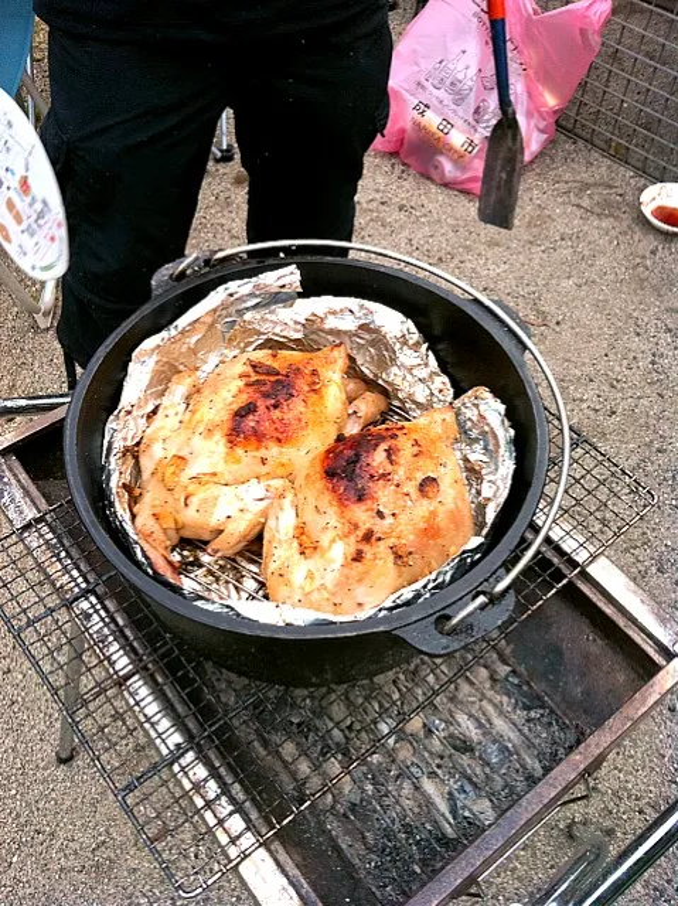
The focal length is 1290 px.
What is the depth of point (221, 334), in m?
0.967
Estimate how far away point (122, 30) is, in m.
0.989
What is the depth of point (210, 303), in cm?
93.7
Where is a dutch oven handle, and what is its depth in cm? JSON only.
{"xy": [467, 290], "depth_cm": 91.9}
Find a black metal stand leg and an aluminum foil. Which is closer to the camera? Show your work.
Black metal stand leg: pixel (71, 690), depth ~ 108.3 cm
Aluminum foil: pixel (300, 329), depth ~ 98.1 cm
Comparison: 98.1 < 108.3
Closer to the camera: aluminum foil
